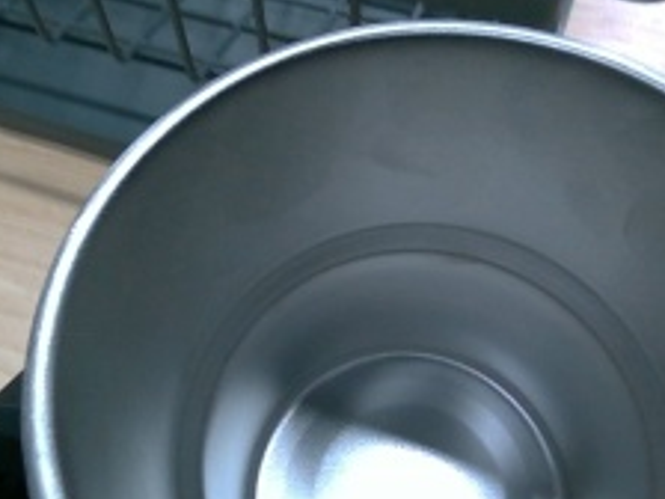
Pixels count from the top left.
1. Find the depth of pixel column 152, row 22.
around 0.262m
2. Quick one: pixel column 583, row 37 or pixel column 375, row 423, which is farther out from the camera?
pixel column 583, row 37
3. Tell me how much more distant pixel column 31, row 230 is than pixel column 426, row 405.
around 0.117m
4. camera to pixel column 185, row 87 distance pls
around 0.240m
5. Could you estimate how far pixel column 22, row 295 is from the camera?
around 0.218m
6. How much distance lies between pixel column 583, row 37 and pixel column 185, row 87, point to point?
around 0.174m
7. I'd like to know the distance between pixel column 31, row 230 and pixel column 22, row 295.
around 0.027m
